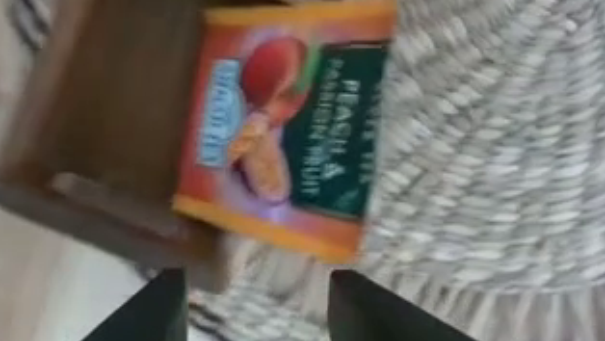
1. Is the point at 563,193 nearer to the point the photo was taken from than the point at 135,176? Write 1 for yes and 0 for no.
0
2. does the point at 480,155 sit further than 52 cm away from the lens
Write 1 for yes and 0 for no.
0
3. The point at 20,14 or the point at 580,247, farther from camera?
point at 580,247
4. Which is more close to camera, the point at 151,39 or the point at 592,101?
point at 151,39
